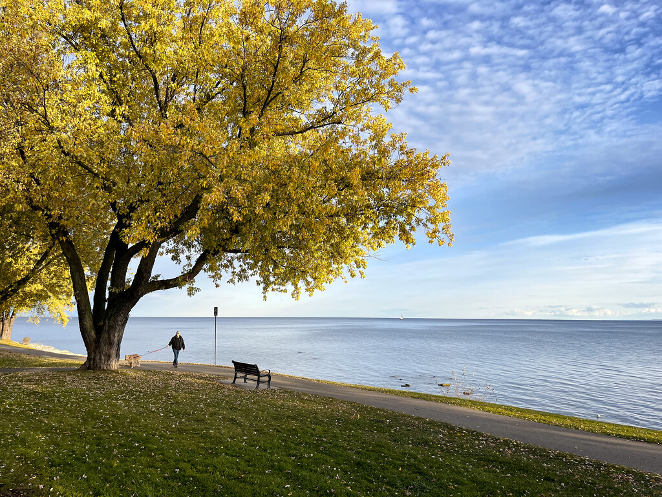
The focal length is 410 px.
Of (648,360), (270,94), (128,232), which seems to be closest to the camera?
(128,232)

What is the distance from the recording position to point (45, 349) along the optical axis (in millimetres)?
40938

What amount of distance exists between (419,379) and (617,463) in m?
25.7

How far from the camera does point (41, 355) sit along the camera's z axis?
28922 millimetres

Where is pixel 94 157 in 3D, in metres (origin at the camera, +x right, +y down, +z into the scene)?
(-7.37, -2.84, 12.73)

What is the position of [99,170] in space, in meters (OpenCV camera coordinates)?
(-7.35, -2.47, 12.98)

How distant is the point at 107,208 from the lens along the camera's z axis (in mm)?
16234

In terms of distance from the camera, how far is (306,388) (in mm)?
18984

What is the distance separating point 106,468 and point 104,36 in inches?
583

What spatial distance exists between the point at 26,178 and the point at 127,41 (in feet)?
20.8

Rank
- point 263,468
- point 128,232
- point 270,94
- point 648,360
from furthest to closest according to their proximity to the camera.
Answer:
point 648,360
point 270,94
point 128,232
point 263,468

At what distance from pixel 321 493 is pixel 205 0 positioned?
16315 mm

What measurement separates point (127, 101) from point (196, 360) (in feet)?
118

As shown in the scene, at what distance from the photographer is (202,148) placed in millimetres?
11938

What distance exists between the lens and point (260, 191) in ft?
41.1

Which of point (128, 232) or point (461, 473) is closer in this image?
point (461, 473)

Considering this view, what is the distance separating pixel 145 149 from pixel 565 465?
1395 cm

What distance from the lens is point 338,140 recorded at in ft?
46.4

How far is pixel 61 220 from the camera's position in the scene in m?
14.5

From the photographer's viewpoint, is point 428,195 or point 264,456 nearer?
point 264,456

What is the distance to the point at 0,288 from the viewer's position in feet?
72.0

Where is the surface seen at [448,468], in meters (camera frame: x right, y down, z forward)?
(2.47, 4.61, 8.55)

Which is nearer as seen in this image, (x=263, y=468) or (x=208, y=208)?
(x=263, y=468)
